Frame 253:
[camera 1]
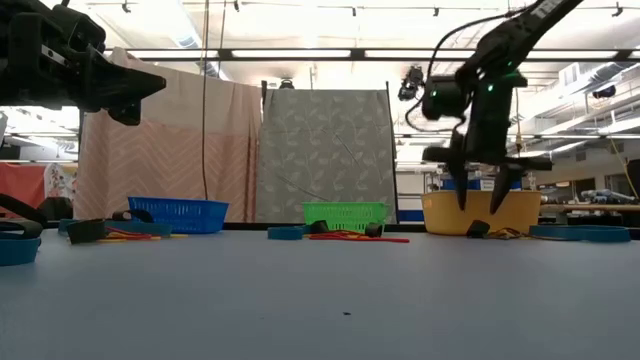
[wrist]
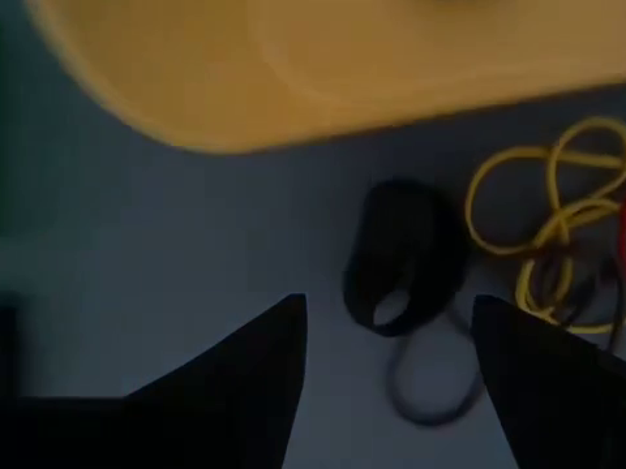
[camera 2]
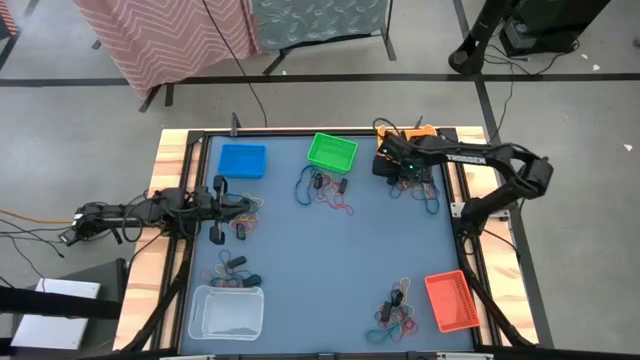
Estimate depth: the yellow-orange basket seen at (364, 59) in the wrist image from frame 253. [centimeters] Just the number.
13.5

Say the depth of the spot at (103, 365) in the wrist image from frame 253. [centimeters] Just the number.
18.2

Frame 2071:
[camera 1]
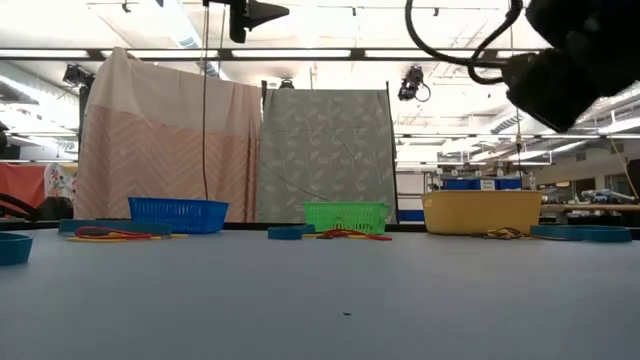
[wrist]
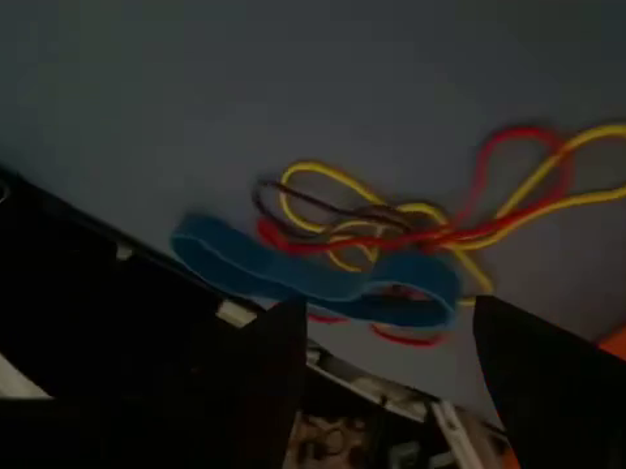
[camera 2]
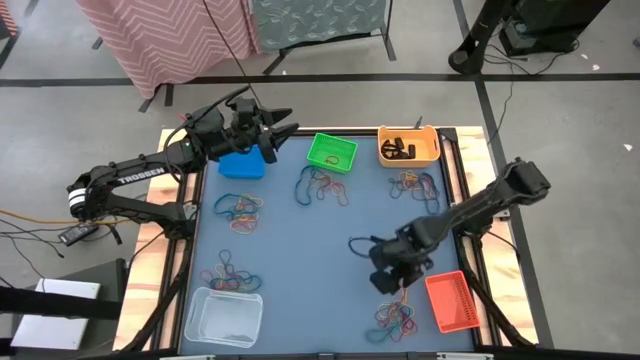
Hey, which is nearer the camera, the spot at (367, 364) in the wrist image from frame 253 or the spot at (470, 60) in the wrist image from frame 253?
spot at (470, 60) in the wrist image from frame 253

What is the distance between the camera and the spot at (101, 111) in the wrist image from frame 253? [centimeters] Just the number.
16.4

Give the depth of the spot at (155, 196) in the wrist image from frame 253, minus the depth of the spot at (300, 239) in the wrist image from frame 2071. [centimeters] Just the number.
-4.4

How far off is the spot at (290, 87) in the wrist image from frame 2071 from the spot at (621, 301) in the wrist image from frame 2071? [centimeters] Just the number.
15.8

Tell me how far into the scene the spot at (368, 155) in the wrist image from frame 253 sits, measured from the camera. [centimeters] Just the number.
14.4

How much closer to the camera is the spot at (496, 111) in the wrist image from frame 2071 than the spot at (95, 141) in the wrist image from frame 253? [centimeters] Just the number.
3.8

